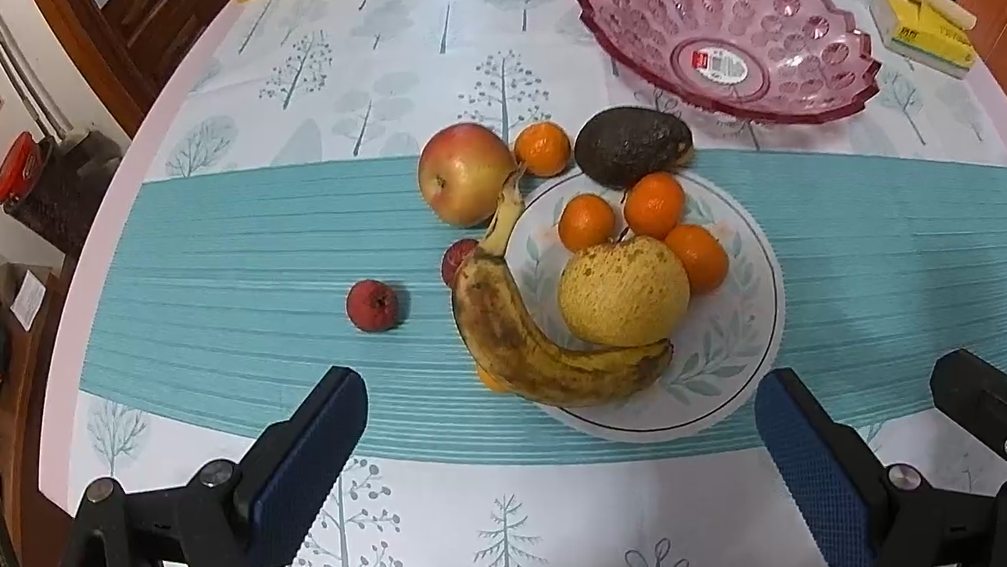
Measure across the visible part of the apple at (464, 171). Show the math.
True size: about 6.5 cm
Edges: (436, 214), (492, 132)
Size in the image = sqrt((492 - 436)^2 + (214 - 132)^2) = 99 px
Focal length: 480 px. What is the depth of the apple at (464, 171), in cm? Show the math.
Distance = focal length * true size / size in the image = 480 * 6.5 / 99 = 31.5 cm
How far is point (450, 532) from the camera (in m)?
0.235
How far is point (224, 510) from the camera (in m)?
0.056
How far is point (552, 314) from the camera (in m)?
0.303
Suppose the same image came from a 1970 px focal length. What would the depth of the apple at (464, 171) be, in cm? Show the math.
Distance = focal length * true size / size in the image = 1970 * 6.5 / 99 = 129.3 cm
